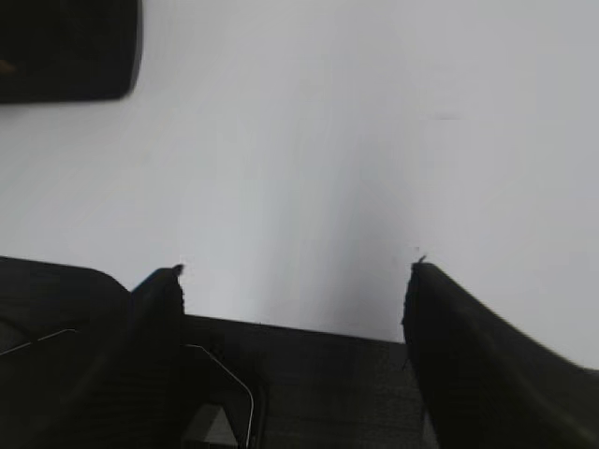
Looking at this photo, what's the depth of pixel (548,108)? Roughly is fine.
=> Somewhere near 38 centimetres.
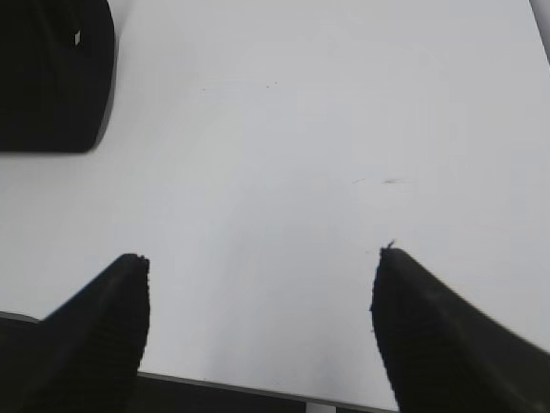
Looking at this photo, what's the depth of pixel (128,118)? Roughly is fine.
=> Somewhere near 40 centimetres.
